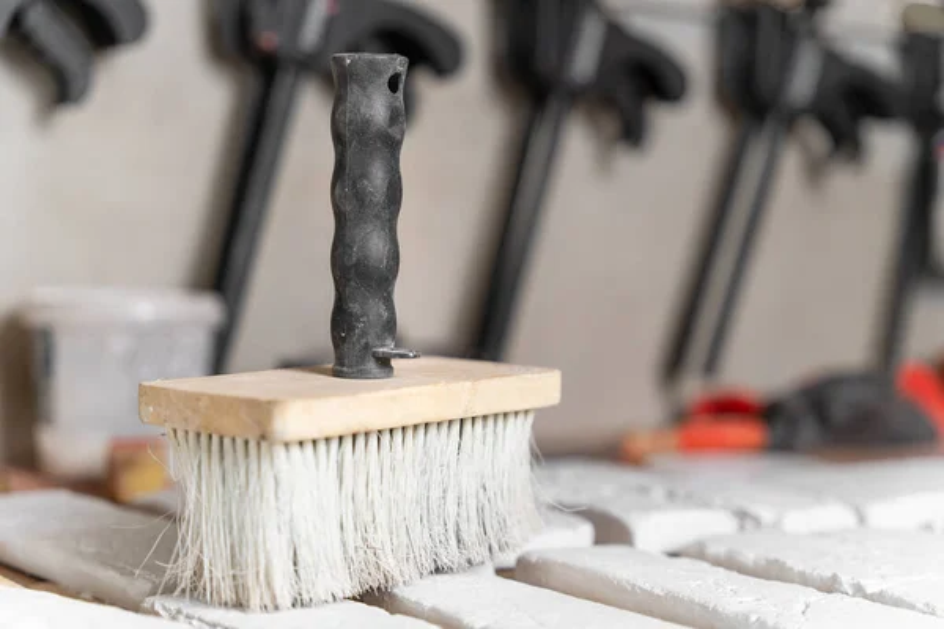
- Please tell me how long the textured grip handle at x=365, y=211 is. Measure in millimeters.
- 124 mm
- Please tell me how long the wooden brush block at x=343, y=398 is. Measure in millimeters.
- 152 mm
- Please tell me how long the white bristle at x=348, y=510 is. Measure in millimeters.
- 131 mm
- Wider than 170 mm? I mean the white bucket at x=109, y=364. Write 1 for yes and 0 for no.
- 0
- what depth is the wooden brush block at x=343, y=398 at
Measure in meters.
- 0.676 m
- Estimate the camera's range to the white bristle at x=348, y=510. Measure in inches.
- 27.6 in
